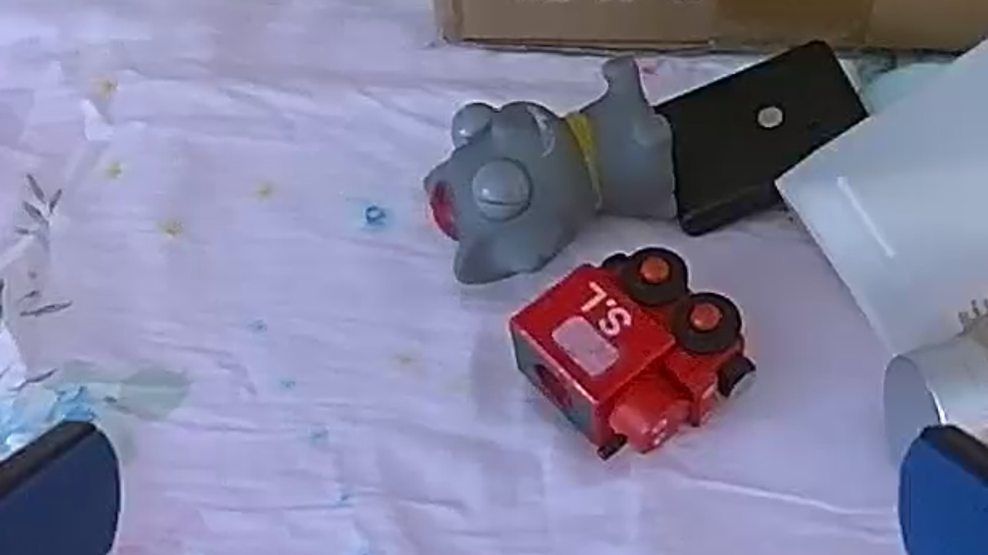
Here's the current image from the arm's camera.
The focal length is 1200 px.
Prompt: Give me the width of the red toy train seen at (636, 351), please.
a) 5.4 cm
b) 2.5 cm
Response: a)

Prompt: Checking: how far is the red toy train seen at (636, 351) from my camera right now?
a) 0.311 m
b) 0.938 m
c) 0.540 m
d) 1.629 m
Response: a)

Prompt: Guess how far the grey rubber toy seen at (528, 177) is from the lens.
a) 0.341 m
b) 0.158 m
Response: a)

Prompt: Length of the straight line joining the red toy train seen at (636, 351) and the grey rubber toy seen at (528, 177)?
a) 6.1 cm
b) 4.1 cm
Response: a)

